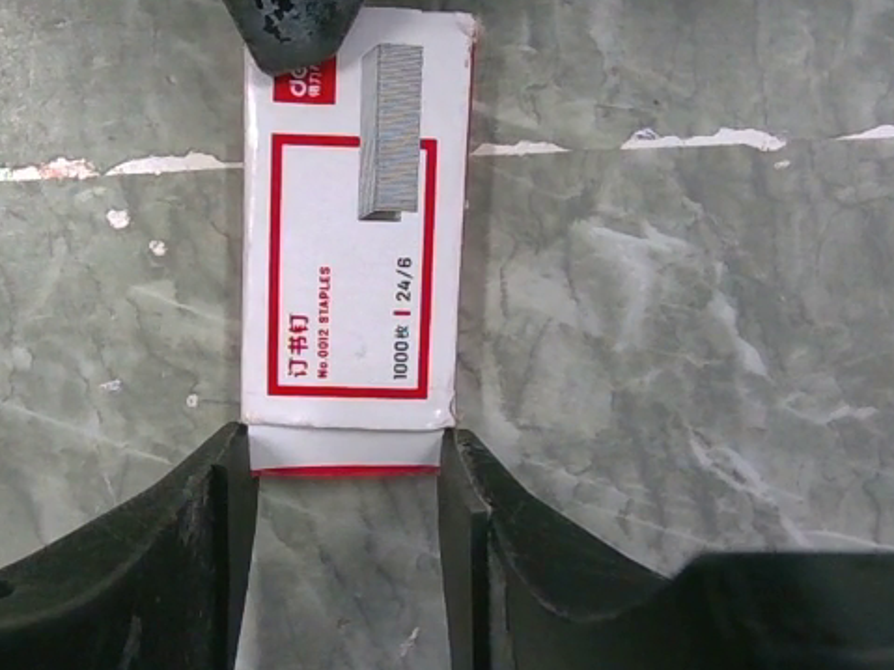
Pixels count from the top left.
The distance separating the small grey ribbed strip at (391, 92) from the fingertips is 6.3 cm.
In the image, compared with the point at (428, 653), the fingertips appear higher.
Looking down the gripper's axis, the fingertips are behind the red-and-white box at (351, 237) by 1.7 cm.
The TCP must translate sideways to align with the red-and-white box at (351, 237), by 0.1 cm right.
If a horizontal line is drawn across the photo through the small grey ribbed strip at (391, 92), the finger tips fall below it.
